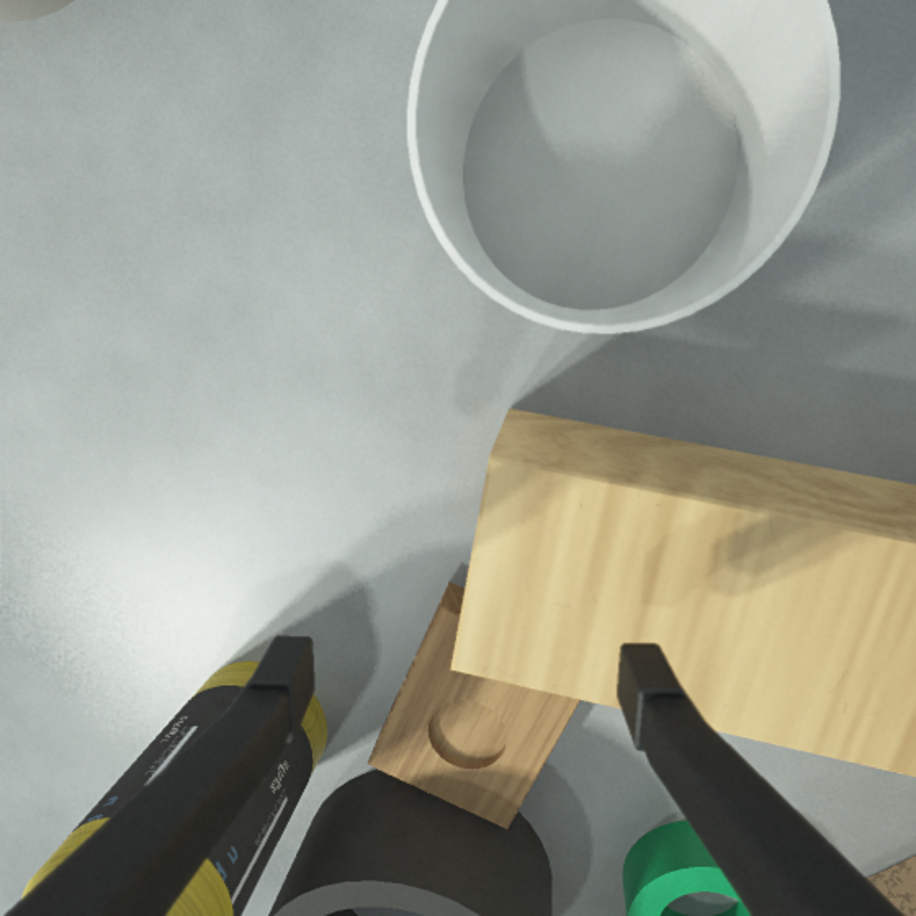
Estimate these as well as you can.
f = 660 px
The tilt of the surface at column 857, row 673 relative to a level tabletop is 0°.
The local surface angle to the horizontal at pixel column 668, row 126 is 0°.
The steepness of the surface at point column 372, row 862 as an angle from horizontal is 90°.
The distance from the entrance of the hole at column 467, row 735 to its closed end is 0.4 centimeters.
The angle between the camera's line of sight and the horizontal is 73°.
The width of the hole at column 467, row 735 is 2.6 centimeters.
